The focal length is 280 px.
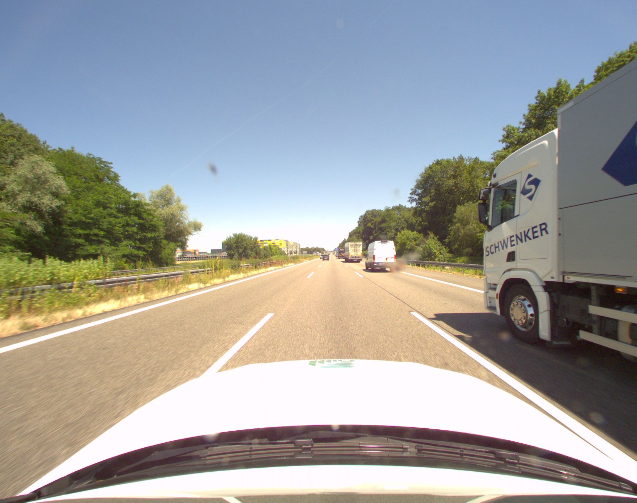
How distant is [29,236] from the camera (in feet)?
119

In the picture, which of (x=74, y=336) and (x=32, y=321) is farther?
(x=32, y=321)

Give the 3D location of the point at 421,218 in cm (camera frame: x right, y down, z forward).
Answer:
(2750, -858, 7538)

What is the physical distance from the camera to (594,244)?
3343mm

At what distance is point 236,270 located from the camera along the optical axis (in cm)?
2378

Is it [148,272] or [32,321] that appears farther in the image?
[148,272]

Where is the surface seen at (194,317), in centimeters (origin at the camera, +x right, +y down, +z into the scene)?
(-323, 170, 752)

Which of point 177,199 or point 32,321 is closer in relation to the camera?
point 32,321

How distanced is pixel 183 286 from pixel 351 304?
29.3 ft

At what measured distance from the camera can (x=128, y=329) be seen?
6315 mm

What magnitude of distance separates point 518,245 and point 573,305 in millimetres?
1403

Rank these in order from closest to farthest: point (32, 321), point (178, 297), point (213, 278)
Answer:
point (32, 321)
point (178, 297)
point (213, 278)

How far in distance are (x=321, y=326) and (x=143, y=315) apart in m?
5.02

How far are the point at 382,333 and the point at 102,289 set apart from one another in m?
9.81

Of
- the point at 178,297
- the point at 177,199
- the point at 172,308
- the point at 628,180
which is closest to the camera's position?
the point at 628,180

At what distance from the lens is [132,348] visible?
4983mm

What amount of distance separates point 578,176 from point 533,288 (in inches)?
68.7

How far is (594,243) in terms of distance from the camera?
11.0ft

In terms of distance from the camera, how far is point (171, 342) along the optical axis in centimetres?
529

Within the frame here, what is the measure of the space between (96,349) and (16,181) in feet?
139

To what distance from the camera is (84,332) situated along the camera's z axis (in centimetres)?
613

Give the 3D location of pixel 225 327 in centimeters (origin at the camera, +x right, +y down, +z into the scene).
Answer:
(-204, 164, 628)

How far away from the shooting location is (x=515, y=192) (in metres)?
4.47
